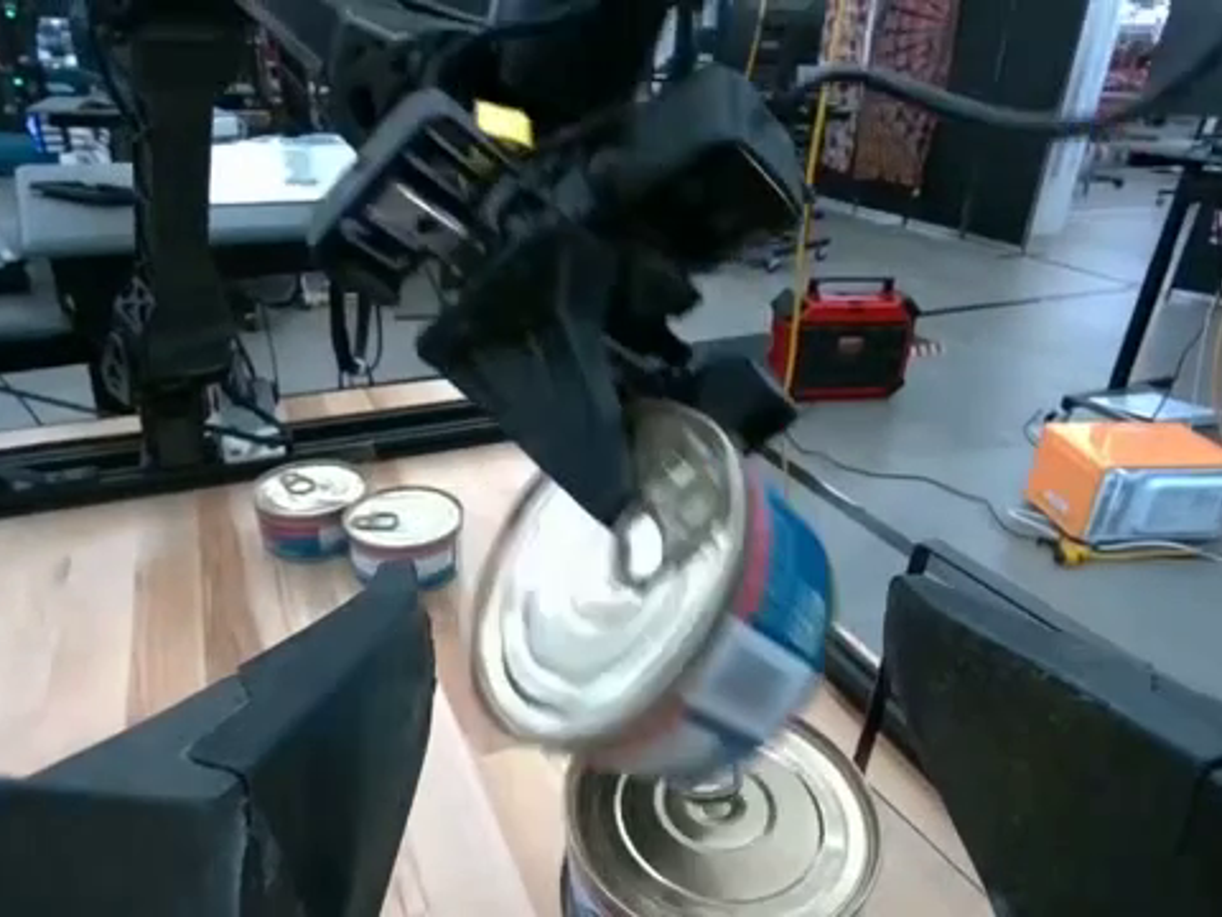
will need to grip the blue-and-red-labelled tin located at (650, 620), how wide is it
(in centimetres)
approximately 8.2 centimeters

Find the real distance, not the image one, between the blue-and-red-labelled tin located at (650, 620) and the top tin located at (599, 602). (in centimetres)
approximately 1.9 centimeters

